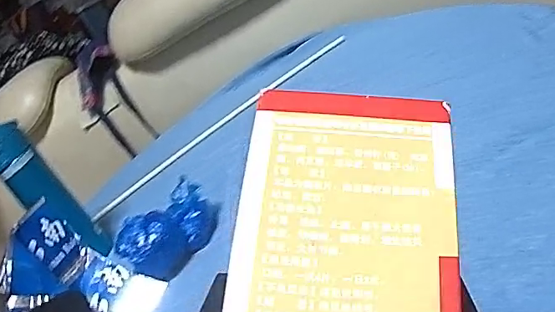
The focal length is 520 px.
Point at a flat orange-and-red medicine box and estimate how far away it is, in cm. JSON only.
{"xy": [349, 255], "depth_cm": 10.1}
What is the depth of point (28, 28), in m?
2.78
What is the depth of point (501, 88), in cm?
49.6
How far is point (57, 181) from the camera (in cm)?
58.7
